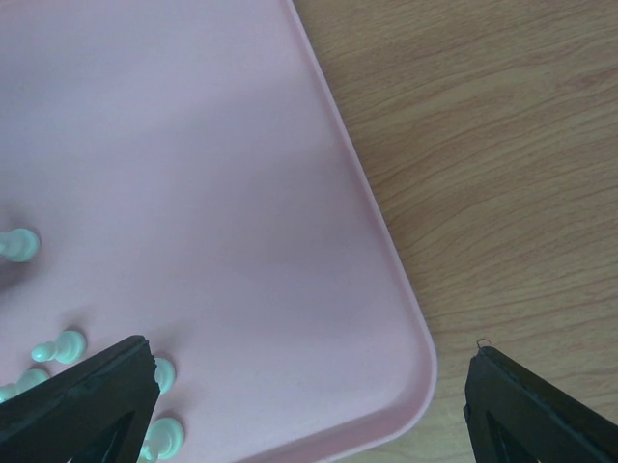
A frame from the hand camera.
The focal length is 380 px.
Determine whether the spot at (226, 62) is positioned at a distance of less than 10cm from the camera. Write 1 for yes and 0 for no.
0
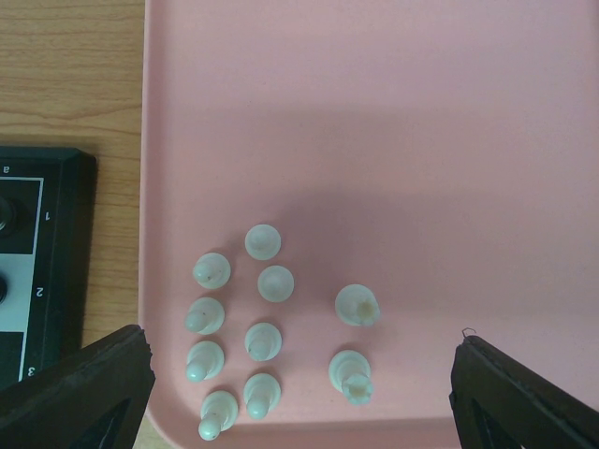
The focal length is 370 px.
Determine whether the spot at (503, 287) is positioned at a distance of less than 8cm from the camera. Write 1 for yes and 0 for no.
0
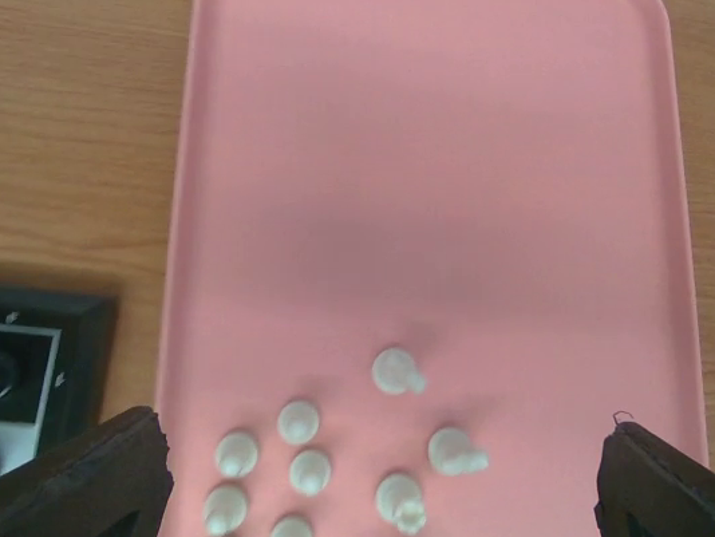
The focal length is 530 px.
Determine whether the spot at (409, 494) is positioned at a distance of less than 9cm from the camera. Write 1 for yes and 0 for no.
0
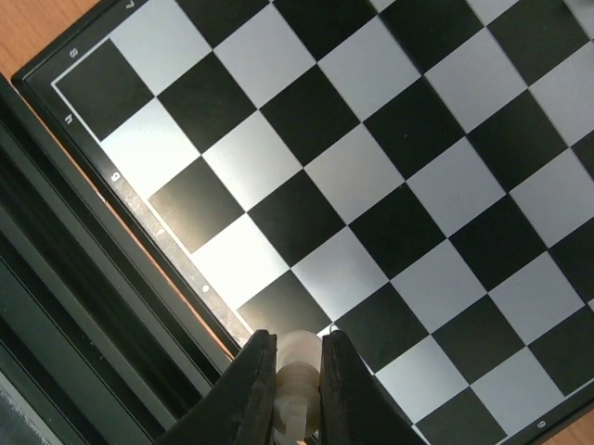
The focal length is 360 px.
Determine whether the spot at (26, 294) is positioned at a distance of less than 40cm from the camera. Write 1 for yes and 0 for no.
1
